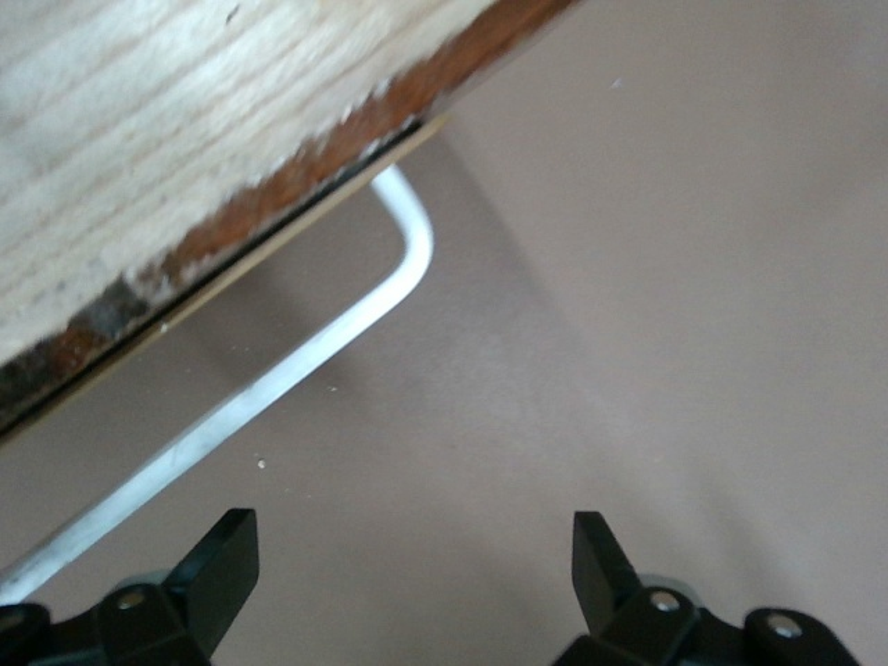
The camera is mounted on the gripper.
Operator: How far in front of the tool tip does the handle seen at <278, 390> sit along the gripper's pointing direction, ignoring sideways offset? Tell me briefly.
Robot: Roughly 11.8 cm ahead of the tips.
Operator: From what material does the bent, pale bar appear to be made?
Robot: Metal, seemingly
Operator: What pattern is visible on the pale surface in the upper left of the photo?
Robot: Streaky, wood-like grain lines
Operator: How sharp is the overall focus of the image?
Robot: Soft and somewhat blurry
Operator: Up-down offset from the TCP line to the handle seen at <278, 390>, per the wrist camera? Tell me briefly.
Robot: Shift 2.5 cm up to line up.
Operator: Do I correct left or right to get aligned with the handle seen at <278, 390>? Tell me briefly.
Robot: The handle seen at <278, 390>? left.
